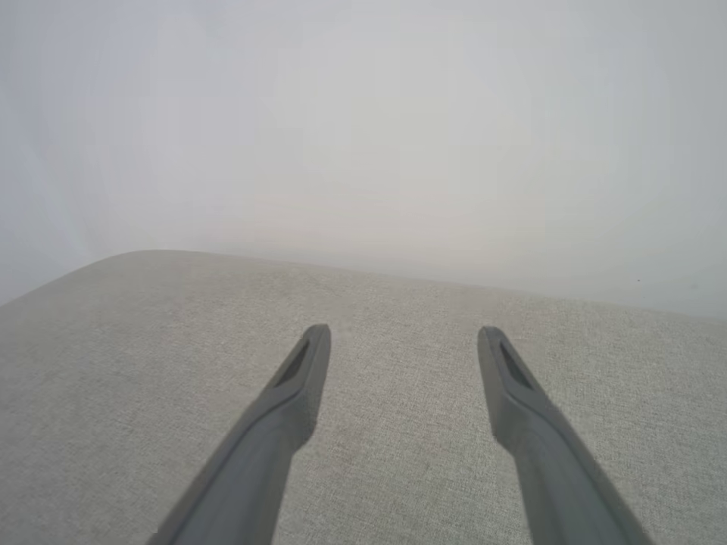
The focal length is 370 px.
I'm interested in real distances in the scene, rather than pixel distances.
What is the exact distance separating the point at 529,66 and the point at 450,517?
45.2 centimetres

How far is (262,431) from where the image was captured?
76mm

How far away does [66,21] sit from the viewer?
0.642 metres

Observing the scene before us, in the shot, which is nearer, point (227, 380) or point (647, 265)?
point (227, 380)

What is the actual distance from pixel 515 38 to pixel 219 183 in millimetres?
505

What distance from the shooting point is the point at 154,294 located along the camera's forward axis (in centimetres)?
45.4

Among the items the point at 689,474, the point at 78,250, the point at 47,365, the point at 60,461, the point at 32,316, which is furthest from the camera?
the point at 78,250

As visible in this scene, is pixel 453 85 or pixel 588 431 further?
pixel 453 85

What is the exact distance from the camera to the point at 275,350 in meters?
0.323

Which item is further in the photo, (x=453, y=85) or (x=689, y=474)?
(x=453, y=85)

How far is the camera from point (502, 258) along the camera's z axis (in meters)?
0.529

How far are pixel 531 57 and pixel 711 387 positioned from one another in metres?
0.373

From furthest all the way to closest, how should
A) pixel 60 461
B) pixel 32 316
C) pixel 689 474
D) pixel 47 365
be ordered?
pixel 32 316
pixel 47 365
pixel 60 461
pixel 689 474

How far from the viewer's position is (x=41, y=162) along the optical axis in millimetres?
848

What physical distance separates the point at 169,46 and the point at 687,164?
724 mm

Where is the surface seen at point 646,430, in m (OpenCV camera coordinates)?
(0.173, 0.097, 0.213)

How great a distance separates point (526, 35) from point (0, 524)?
600mm

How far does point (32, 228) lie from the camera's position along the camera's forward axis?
2.931 feet

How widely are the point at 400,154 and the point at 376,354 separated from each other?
1.044 ft

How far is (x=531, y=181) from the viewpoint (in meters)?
0.468

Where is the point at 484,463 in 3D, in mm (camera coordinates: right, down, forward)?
(69, 110, 210)

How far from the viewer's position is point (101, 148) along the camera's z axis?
74.9 centimetres

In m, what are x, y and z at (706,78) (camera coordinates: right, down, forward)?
(0.361, -0.206, 0.353)
